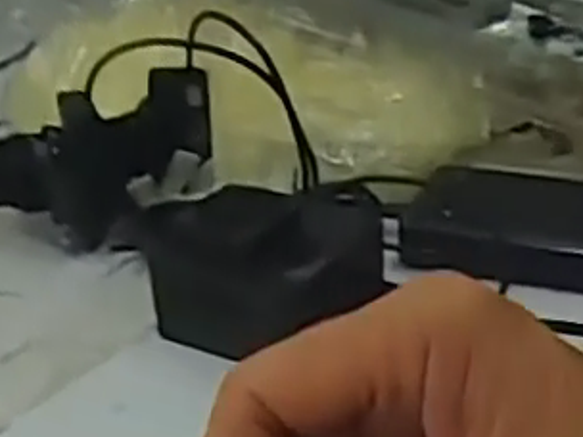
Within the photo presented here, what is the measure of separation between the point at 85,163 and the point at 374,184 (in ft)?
0.451

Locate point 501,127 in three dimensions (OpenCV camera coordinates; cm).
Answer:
(12.3, -5.3, 63.6)

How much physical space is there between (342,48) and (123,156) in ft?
0.461

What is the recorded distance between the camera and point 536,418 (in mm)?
225

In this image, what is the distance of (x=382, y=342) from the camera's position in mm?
236

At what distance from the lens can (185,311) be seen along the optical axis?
0.462 metres

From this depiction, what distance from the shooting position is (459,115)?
22.42 inches

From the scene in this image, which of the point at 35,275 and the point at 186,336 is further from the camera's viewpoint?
the point at 35,275

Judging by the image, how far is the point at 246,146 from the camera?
56.5 centimetres

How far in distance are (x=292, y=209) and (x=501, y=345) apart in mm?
225

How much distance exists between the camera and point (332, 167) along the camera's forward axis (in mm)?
535

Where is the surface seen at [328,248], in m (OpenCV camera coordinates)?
(0.016, 0.012, 0.447)

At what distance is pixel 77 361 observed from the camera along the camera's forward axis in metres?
0.460

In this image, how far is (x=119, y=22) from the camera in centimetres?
64.4

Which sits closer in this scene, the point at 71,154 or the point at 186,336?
the point at 186,336

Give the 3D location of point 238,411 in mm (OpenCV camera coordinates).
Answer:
(-11, 42, 239)

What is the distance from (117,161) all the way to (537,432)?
0.355 m

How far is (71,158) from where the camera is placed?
1.715ft

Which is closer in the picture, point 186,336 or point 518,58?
point 186,336

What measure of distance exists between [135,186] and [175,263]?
92 mm

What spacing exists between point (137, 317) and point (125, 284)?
0.098 ft
